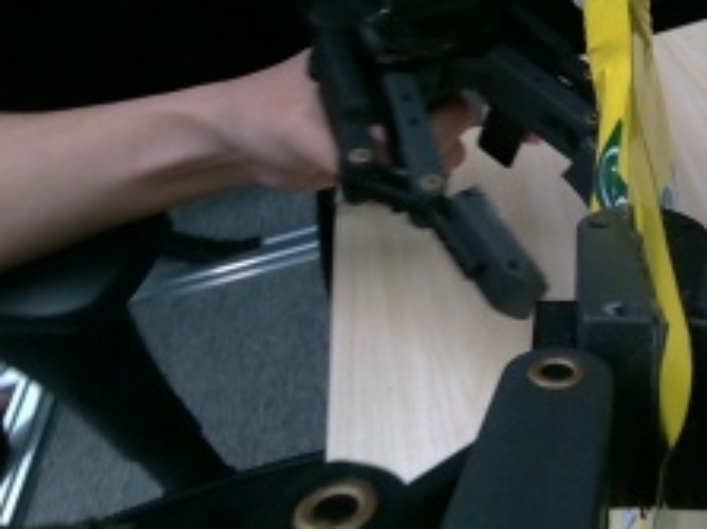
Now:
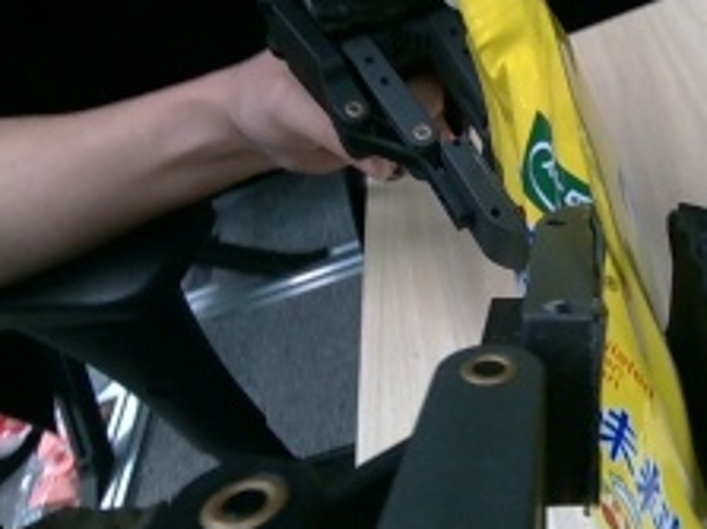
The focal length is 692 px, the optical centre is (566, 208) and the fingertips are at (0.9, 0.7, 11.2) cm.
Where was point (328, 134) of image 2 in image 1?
[332, 160]
